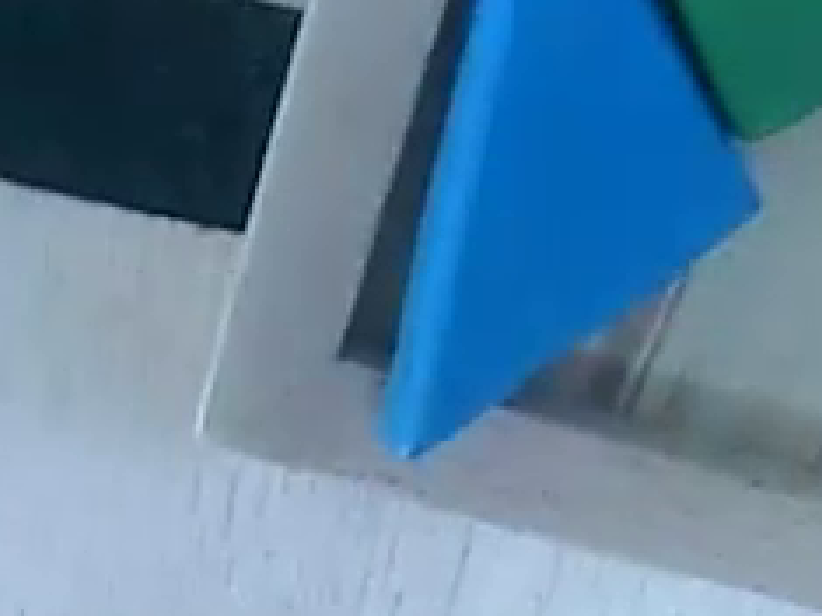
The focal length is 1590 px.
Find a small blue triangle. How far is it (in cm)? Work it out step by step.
Position in the image: (592, 180)
Endpoints: (445, 129), (758, 202)
Span in the image = √((758 − 445)² + (202 − 129)²) = 321 px
Real span ≈ 2.5 cm
Distance from the camera = focal length × real span / span in the image = 1590 × 2.5 / 321 = 12.4 cm
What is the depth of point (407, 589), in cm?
14.6
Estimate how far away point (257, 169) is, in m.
0.13
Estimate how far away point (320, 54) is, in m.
0.12
